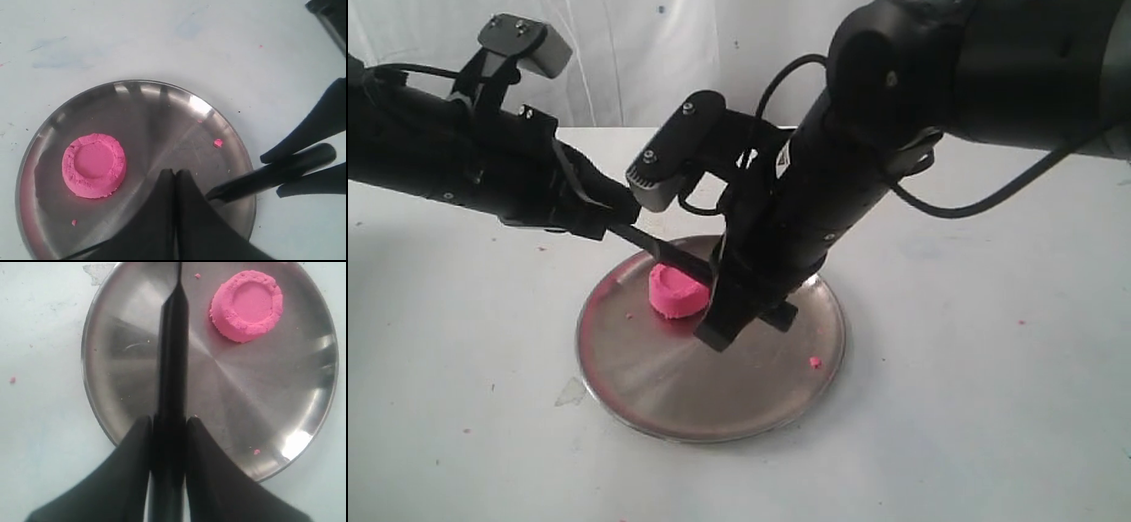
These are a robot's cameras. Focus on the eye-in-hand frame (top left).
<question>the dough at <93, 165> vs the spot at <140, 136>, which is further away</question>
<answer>Looks like the spot at <140, 136>.</answer>
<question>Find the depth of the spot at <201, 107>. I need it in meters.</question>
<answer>Estimated at 0.371 meters.</answer>
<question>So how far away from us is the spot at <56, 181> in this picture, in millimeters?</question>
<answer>Roughly 293 millimeters.</answer>
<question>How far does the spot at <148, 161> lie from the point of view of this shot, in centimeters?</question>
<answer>Approximately 32.6 centimeters.</answer>
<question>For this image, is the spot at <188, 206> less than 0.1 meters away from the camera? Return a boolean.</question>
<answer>true</answer>
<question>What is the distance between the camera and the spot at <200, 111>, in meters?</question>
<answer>Around 0.370 meters.</answer>
